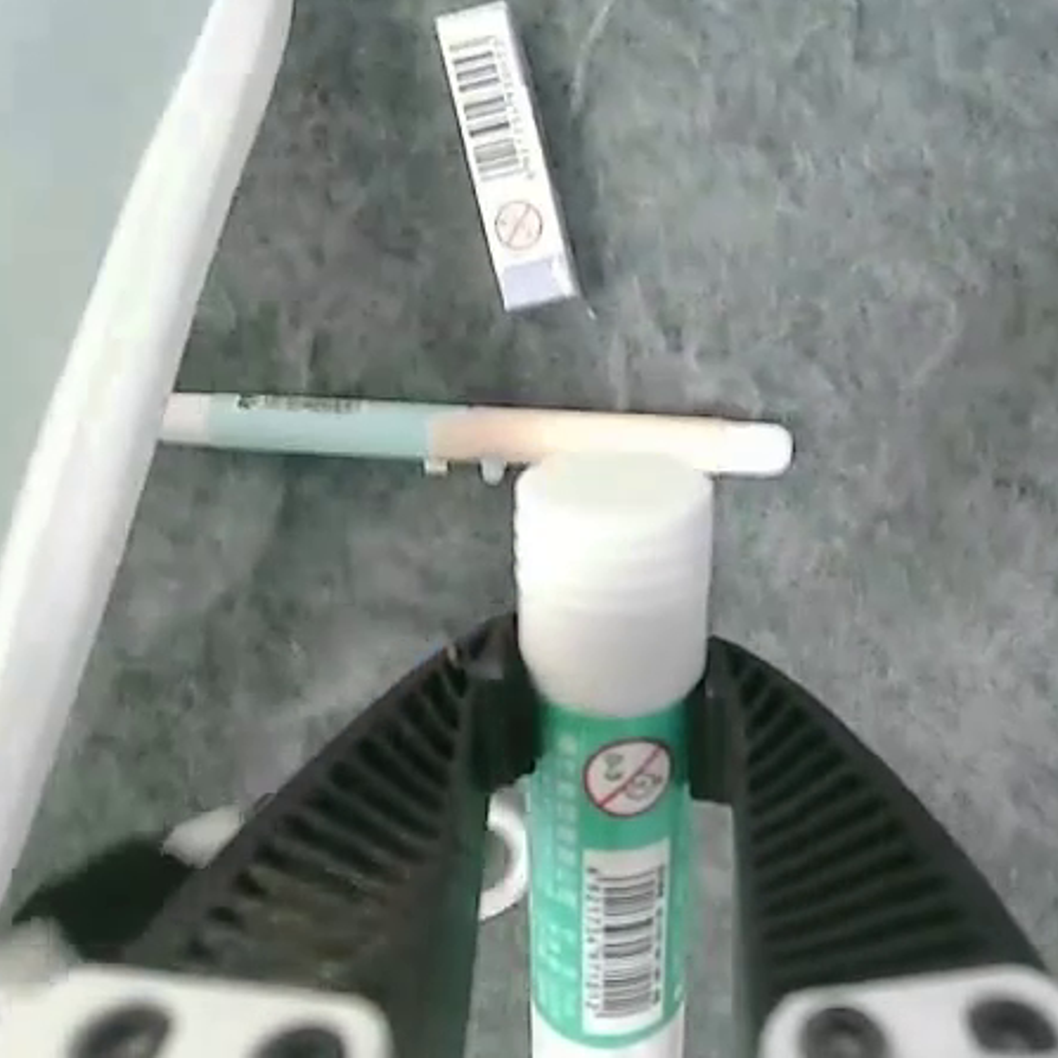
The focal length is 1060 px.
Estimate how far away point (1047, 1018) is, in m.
0.075
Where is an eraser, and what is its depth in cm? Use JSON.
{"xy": [495, 112], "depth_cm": 23.4}
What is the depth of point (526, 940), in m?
0.260
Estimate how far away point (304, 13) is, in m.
0.239
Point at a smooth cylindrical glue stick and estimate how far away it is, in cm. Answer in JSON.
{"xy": [611, 526], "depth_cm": 11.1}
